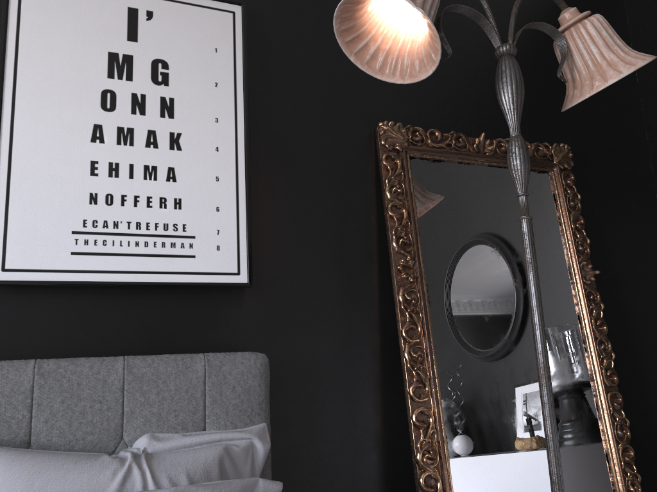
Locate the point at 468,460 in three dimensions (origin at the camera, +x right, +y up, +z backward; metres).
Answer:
(0.49, -0.72, -2.01)

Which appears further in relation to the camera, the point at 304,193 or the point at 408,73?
the point at 304,193

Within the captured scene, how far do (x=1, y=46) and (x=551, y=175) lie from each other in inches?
86.1

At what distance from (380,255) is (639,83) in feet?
6.06

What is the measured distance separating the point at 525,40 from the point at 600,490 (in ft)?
6.59

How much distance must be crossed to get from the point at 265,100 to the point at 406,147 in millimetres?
583

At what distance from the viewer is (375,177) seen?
2256 mm

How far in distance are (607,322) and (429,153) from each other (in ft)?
3.73

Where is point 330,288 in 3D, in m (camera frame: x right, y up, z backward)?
(0.01, -0.11, -2.09)

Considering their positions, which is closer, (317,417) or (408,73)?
(408,73)

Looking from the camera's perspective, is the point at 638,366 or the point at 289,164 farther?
the point at 638,366

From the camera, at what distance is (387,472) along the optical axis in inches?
80.0

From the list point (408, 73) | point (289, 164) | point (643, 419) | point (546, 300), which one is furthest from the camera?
point (643, 419)

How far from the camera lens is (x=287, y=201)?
2094 mm

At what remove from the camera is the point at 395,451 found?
2059 millimetres

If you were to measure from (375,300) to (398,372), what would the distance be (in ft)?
0.93

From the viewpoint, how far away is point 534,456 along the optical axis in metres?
2.11

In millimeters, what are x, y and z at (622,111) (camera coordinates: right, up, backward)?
(1486, 741, -2880)

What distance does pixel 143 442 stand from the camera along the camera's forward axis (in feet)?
5.15

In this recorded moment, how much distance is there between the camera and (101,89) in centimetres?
187

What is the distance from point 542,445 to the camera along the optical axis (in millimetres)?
2139

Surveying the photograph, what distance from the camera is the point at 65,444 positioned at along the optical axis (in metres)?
1.52

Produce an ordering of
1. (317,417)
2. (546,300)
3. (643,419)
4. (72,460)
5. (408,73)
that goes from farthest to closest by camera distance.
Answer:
(643,419) → (546,300) → (317,417) → (408,73) → (72,460)
